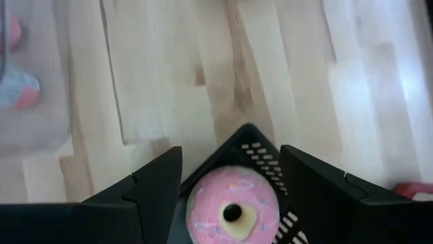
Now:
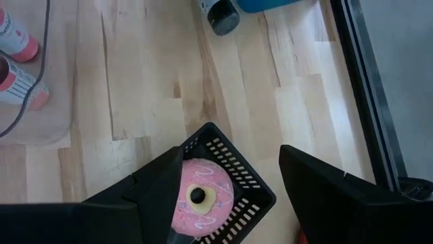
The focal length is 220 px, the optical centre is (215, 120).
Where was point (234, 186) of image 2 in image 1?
[279, 199]
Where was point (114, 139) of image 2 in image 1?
[124, 143]
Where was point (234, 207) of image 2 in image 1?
[279, 227]
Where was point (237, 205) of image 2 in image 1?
[281, 221]
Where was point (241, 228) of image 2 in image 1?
out of view
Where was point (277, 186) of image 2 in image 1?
hidden
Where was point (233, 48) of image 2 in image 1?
[271, 10]
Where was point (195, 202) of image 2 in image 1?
[228, 221]
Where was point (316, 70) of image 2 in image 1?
[386, 37]
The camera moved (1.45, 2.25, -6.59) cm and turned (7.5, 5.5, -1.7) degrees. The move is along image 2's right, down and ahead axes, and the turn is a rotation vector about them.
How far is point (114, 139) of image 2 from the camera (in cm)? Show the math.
Match in image 1: (124, 143)
Lens distortion: small
Without the rotation = (124, 143) rotated by (-7.5, -5.5, 1.7) degrees = (95, 171)
Disparity in y = 171 - 139 = 32 px
Pixels from centre = 171 - 120 = 51 px
Depth = (focal length * move down - pixels from centre * move ahead) / disparity = (220 * 2.25 - 51 * (-6.59)) / 32 = (495 - (-336.09)) / 32 = 831.09 / 32 = 26.0 cm
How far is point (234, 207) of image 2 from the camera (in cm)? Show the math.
Match in image 1: (279, 227)
Lens distortion: small
Without the rotation = (279, 227) rotated by (-7.5, -5.5, 1.7) degrees = (257, 264)
Disparity in y = 264 - 207 = 57 px
Pixels from centre = 264 - 120 = 144 px
Depth = (focal length * move down - pixels from centre * move ahead) / disparity = (220 * 2.25 - 144 * (-6.59)) / 57 = (495 - (-948.96)) / 57 = 1443.96 / 57 = 25.3 cm
